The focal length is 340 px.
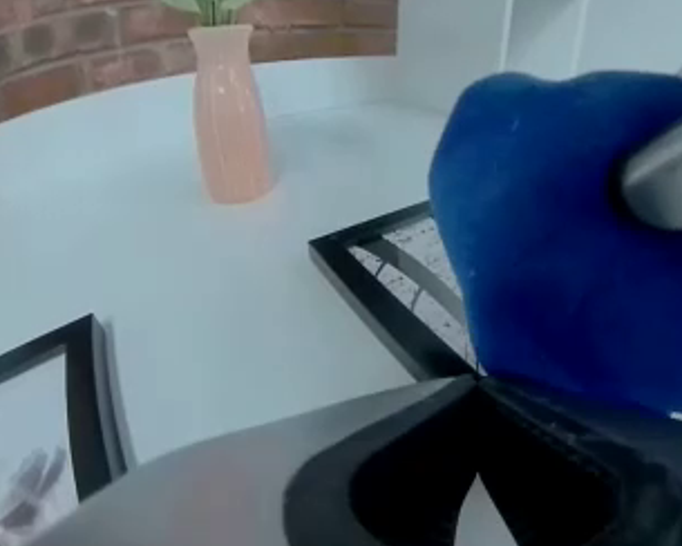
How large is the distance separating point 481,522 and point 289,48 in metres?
0.632

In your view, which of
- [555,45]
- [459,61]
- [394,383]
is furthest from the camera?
[555,45]

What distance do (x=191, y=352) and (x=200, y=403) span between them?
0.097ft

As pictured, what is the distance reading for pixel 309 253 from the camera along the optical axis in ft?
0.666

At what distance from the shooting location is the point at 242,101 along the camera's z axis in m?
0.237

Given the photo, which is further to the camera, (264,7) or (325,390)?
(264,7)

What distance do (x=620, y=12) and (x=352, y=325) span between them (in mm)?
788

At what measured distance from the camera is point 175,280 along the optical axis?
20.8 centimetres

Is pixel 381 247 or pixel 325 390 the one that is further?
pixel 381 247

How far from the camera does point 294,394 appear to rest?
0.142 metres

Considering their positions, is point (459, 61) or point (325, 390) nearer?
point (325, 390)

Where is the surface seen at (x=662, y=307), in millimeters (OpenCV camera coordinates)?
(95, 15, 72)

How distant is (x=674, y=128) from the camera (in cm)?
5.1

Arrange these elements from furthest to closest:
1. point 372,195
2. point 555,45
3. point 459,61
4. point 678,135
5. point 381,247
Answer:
point 555,45 → point 459,61 → point 372,195 → point 381,247 → point 678,135

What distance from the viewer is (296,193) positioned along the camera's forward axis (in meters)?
0.284

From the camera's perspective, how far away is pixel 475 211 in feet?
0.290

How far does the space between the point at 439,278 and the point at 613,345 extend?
9.5 cm

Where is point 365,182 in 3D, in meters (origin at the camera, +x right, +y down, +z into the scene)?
(0.019, -0.078, 0.290)

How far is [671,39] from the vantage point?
336mm

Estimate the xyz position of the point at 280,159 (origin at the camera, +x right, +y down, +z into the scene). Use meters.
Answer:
(-0.065, -0.113, 0.346)

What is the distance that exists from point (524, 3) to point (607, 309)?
0.718 meters

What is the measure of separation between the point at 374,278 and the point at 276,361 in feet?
0.194

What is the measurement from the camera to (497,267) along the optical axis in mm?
88
